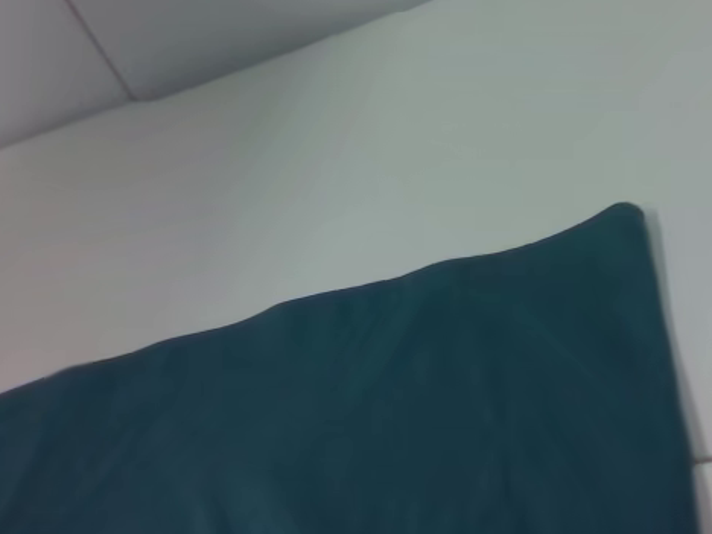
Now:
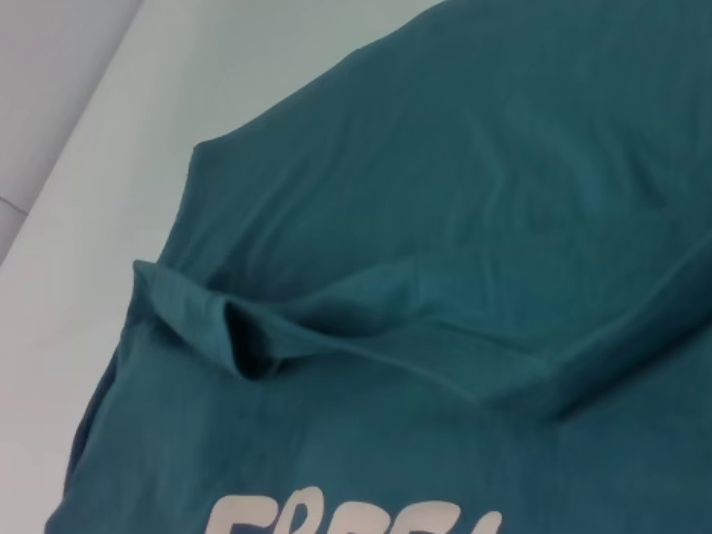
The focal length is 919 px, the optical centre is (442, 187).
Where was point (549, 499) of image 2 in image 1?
out of view
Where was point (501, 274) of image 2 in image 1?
out of view
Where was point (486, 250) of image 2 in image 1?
out of view
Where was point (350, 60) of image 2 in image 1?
[62, 375]
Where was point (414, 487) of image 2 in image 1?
out of view
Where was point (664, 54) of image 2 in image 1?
[424, 483]
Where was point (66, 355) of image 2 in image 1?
out of view
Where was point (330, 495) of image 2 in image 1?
out of view
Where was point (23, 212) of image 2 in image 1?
out of view
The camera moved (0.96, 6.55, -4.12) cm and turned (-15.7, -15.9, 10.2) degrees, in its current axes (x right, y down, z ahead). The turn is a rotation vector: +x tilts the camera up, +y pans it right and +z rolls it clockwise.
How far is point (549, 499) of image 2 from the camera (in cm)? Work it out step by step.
In image 1: out of view, so can't triangulate
Depth by eye ≈ 31.3 cm
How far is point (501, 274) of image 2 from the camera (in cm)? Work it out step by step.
In image 1: out of view, so can't triangulate
Depth by eye ≈ 40.2 cm
